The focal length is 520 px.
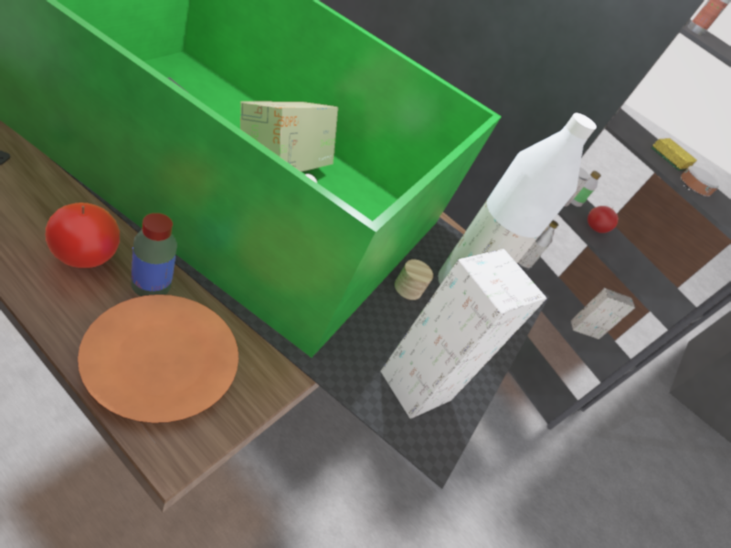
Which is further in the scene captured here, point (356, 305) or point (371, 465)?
point (371, 465)

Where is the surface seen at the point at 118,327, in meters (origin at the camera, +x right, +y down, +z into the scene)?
(-0.270, 0.058, 0.569)

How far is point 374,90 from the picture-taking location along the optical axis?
85.3 cm

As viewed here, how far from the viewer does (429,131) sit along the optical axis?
33.11 inches

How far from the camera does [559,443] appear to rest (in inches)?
66.98

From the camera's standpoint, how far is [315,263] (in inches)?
21.84

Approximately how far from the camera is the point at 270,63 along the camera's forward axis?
92.5 centimetres

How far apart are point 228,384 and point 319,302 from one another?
0.434 feet

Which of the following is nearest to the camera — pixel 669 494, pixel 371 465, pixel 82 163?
pixel 82 163

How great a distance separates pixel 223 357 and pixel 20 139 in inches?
17.26

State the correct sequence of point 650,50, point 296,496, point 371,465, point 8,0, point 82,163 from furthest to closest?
point 371,465 → point 296,496 → point 650,50 → point 82,163 → point 8,0

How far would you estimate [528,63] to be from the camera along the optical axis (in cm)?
99.4

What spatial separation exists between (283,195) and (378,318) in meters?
0.262

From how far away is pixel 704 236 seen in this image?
1.756 metres

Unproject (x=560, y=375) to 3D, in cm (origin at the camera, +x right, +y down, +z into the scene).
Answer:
(71.9, 37.5, 191.7)

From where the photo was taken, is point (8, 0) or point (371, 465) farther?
point (371, 465)

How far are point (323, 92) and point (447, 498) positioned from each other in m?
1.111

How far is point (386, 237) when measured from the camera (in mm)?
566

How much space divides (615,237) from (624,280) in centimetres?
19.8

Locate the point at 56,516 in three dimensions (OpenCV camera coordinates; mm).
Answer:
(-647, 507, 1088)

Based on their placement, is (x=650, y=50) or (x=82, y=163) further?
(x=650, y=50)

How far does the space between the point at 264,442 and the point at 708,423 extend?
5.695 ft

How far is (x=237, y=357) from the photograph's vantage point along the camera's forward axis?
591 mm
